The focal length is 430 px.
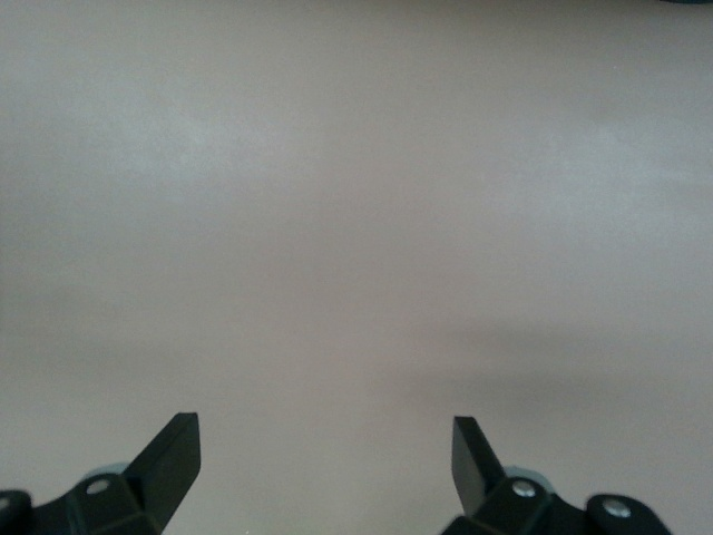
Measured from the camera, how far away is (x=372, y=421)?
23.81 inches

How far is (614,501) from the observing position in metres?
0.10

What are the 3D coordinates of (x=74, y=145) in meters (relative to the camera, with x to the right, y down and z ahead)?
(-0.371, -0.161, 0.555)

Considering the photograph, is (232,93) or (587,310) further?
(587,310)

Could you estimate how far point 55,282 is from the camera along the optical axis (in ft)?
1.89

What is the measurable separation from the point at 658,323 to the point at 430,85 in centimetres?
45.3

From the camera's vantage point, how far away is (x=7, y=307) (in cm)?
57.8

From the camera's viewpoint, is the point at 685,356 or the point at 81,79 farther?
the point at 685,356

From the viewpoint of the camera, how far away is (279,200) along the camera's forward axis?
0.57m

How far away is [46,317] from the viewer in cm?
58.1

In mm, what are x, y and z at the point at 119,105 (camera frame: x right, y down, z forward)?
(-308, -211, 550)

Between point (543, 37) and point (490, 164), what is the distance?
0.565 ft

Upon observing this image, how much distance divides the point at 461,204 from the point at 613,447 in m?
0.41

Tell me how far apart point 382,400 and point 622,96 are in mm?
515

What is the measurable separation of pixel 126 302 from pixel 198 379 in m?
0.14

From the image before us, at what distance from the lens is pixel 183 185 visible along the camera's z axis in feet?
1.85

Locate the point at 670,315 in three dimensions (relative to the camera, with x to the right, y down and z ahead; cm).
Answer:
(43.1, 6.5, 59.3)

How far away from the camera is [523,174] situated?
567mm

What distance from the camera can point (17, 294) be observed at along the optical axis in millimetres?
577

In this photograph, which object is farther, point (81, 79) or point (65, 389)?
point (65, 389)

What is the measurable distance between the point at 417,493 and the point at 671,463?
370 mm
